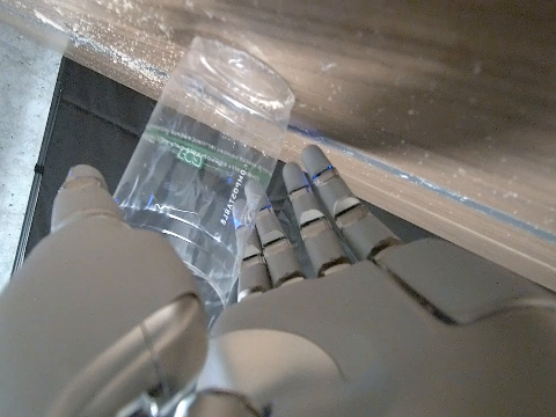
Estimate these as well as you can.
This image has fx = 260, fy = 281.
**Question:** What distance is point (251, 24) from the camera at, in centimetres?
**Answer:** About 9 cm

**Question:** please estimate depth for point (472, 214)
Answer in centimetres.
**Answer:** About 20 cm

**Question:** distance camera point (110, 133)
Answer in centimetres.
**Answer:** About 64 cm

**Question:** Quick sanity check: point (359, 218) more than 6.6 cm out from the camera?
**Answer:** Yes

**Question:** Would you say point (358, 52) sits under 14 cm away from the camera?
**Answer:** Yes

